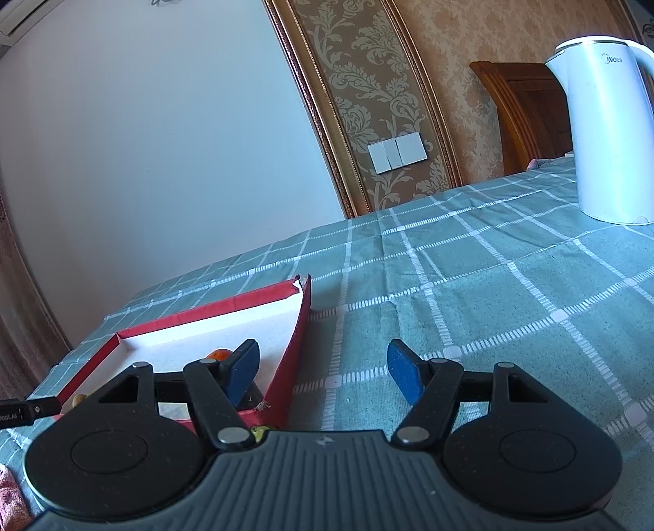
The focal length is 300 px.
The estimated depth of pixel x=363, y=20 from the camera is 71 cm.
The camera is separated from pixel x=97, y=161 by 79 cm.
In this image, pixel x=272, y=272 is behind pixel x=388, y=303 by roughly 22 cm.
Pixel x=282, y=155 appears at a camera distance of 86 cm.
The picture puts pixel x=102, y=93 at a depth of 72 cm.
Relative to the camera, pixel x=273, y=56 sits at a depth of 74 cm.
